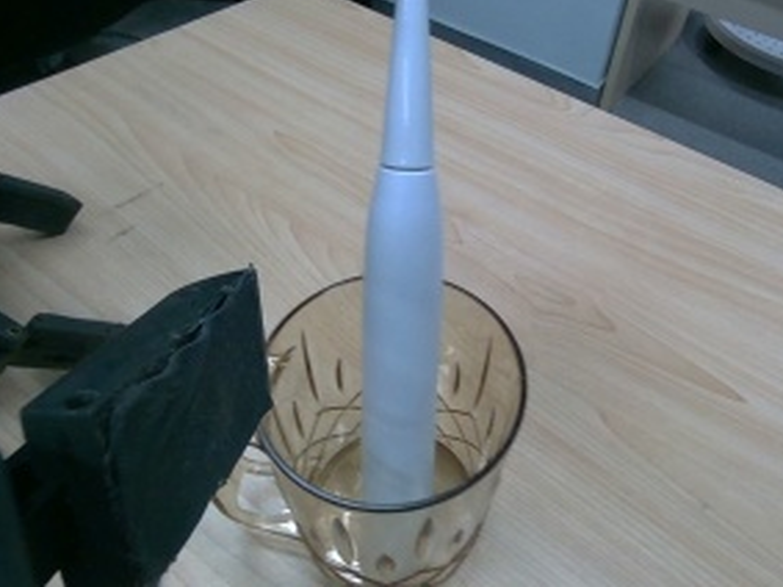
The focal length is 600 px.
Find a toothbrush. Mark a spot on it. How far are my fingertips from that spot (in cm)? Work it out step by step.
Where the fingertips would meet: at (530, 289), depth ≈ 11.2 cm
Toothbrush: at (405, 231), depth ≈ 16.6 cm
Forward = object depth - fingertip depth = 16.6 - 11.2 = 5.4 cm
Right of the fingertips ≈ -3.0 cm
Down from the fingertips ≈ -1.3 cm
Straight-line distance = sqrt(forward^2 + right^2 + down^2) = sqrt(5.4^2 + (-3.0)^2 + (-1.3)^2) = 6.3 cm
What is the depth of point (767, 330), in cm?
33.1
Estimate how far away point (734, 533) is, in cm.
25.2
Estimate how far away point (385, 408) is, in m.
0.18
